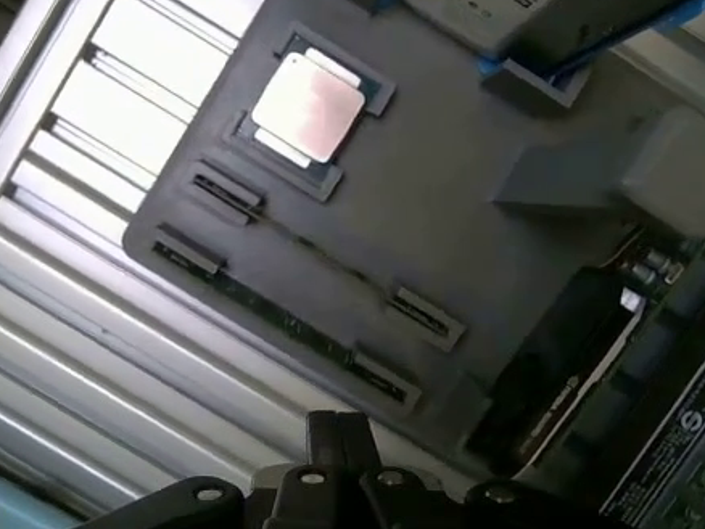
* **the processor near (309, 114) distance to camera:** 28.9 centimetres
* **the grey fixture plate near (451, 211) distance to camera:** 31.2 centimetres
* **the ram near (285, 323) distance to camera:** 30.9 centimetres
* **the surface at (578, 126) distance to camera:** 31.3 centimetres
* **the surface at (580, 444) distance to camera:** 34.2 centimetres
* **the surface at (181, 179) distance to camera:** 30.1 centimetres
